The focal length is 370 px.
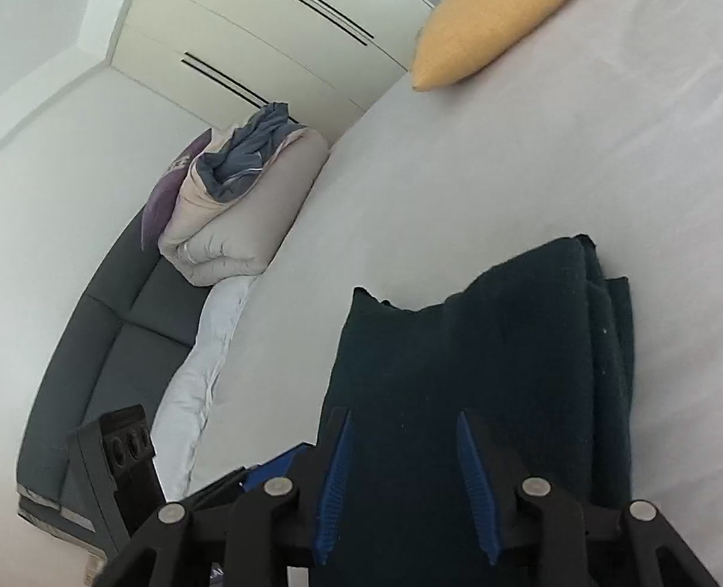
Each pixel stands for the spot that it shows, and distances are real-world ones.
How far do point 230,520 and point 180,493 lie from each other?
103.9 centimetres

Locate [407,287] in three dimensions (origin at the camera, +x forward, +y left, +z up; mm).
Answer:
(361, -45, 6)

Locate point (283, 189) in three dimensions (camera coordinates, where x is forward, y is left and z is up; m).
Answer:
(1.257, 0.282, 0.368)

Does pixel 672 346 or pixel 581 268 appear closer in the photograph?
pixel 672 346

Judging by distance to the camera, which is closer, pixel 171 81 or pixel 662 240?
pixel 662 240

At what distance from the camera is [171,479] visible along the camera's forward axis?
0.862 meters

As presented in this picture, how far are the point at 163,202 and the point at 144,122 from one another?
1.316 meters

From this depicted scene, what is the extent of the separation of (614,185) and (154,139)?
2.472 meters

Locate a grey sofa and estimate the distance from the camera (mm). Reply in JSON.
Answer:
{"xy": [121, 339], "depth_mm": 1313}

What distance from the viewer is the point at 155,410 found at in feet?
4.074

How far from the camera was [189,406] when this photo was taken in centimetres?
102.8

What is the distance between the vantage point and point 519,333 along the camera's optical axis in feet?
0.574

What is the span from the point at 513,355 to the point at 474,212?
0.623ft

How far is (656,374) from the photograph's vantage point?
0.399ft

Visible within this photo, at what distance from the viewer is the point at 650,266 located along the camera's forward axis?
0.148 m

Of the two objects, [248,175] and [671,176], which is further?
[248,175]

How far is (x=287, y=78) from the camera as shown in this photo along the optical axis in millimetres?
1948

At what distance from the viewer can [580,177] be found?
0.226 metres
